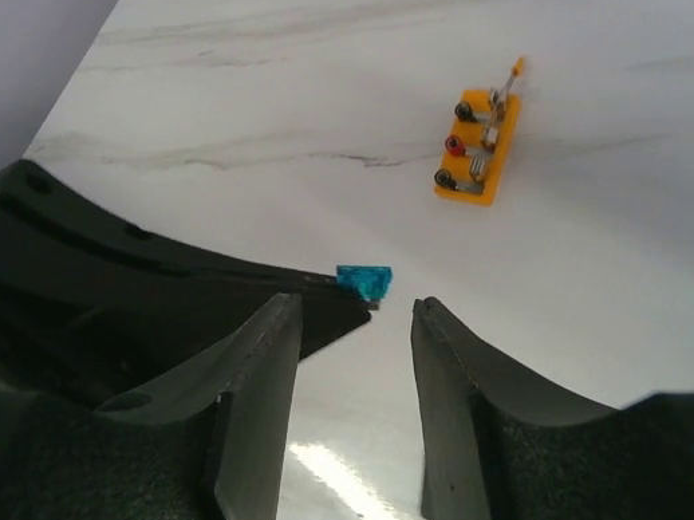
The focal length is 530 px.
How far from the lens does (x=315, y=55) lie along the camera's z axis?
16.89 inches

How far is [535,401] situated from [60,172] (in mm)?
579

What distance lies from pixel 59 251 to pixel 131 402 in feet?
0.312

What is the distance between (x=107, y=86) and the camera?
1.775 ft

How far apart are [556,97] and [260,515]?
321mm

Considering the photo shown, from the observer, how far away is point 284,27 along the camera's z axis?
45.0 centimetres

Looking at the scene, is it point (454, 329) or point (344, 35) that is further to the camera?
point (344, 35)

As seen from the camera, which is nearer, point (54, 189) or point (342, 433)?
point (54, 189)

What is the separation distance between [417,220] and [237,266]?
0.663 feet

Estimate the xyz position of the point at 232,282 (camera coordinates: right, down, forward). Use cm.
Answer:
(-3.7, 0.7, 17.2)

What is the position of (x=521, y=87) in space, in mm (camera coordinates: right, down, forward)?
(118, -116, 346)

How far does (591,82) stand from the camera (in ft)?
1.071

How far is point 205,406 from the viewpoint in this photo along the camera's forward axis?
7.2 cm

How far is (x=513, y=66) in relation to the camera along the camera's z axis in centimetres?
34.2

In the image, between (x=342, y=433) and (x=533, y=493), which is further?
(x=342, y=433)

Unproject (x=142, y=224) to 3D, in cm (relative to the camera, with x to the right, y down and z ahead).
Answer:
(-18.3, -3.2, 47.7)

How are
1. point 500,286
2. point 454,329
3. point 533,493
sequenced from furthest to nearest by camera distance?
point 500,286 → point 454,329 → point 533,493

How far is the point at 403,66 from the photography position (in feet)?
1.277

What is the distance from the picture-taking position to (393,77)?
0.392 metres

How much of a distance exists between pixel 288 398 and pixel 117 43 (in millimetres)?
544

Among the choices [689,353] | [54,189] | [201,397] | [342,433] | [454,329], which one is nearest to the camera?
[201,397]

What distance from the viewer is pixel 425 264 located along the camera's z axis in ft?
1.150

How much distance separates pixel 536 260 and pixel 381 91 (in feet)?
0.568
